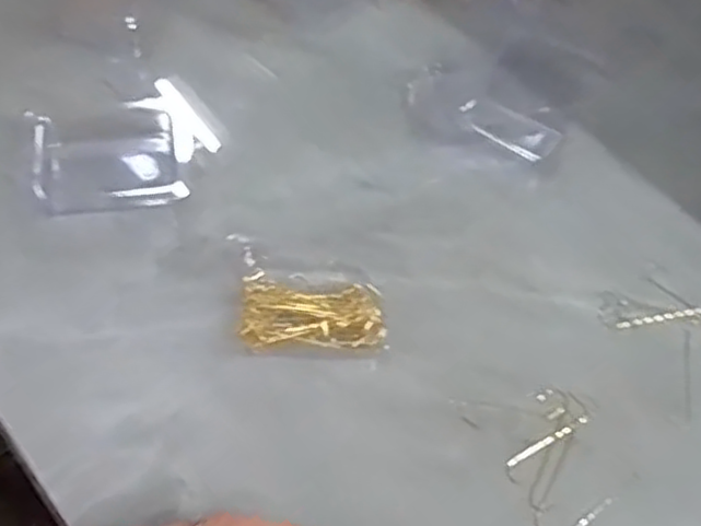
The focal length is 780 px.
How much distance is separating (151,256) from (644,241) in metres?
0.275

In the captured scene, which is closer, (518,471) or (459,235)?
(518,471)

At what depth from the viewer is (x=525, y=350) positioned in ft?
1.404

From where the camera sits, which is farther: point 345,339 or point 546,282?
point 546,282

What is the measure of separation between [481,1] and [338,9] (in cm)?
9.8

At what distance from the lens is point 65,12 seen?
1.672 feet

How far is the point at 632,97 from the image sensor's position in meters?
0.526

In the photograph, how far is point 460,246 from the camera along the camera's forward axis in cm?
45.8

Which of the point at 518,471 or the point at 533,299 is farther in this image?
the point at 533,299

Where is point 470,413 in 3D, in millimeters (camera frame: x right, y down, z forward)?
(58, 76, 405)

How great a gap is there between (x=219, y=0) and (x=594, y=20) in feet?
0.828

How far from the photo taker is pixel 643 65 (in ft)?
1.782

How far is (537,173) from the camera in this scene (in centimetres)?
48.4

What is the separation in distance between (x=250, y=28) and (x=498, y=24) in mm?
167

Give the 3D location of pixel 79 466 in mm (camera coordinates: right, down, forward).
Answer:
(-131, 98, 361)

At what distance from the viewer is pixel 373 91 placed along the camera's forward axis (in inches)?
20.18

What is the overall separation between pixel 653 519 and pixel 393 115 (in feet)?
0.877

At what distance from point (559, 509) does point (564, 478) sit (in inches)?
0.61

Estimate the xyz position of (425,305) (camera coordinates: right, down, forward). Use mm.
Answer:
(38, 23, 434)

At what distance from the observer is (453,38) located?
540 millimetres

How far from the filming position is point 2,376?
15.05 inches

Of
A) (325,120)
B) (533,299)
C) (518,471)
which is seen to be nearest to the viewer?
(518,471)

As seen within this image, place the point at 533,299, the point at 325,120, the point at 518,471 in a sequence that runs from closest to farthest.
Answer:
the point at 518,471, the point at 533,299, the point at 325,120
